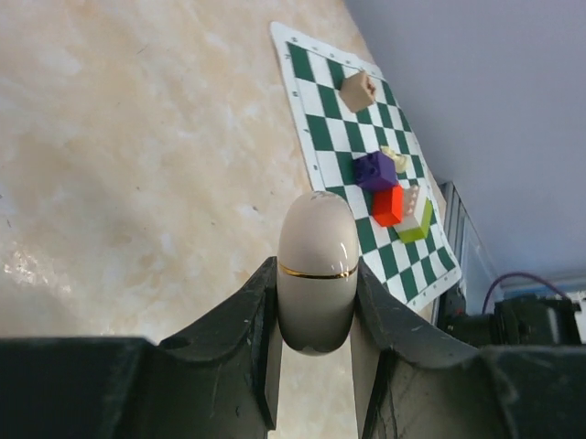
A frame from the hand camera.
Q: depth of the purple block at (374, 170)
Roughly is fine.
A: Approx. 0.41 m
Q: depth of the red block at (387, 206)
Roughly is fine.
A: Approx. 0.44 m
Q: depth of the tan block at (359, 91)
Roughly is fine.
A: Approx. 0.44 m
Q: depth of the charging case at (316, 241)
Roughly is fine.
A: Approx. 0.10 m
